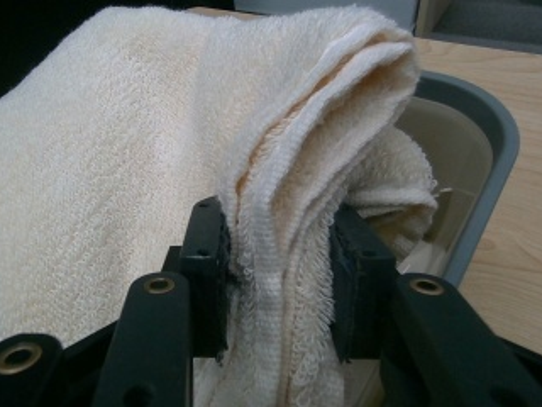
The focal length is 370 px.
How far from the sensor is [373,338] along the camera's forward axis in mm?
79

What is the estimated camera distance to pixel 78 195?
0.104 m

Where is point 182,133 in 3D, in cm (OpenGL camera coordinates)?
(-2.7, 2.1, -10.9)

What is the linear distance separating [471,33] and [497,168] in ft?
4.753

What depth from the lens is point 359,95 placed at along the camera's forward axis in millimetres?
81

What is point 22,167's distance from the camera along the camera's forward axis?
0.113m

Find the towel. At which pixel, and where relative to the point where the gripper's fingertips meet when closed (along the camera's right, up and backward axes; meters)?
[134, 153], offset (-0.041, 0.022, 0.002)

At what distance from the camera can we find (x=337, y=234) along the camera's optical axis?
8.5cm

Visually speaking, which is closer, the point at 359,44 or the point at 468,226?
the point at 359,44

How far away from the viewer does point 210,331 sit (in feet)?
0.245

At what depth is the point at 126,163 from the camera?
0.108 meters

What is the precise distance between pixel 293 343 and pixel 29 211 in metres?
0.087

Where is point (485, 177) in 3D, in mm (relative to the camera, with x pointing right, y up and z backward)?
(81, 10, -147)

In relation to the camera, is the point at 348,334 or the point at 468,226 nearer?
the point at 348,334

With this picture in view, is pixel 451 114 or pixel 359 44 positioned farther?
pixel 451 114

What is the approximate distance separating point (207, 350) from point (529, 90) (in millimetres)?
304

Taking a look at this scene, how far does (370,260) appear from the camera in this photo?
7.3 cm

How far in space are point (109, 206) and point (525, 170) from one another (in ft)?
0.796
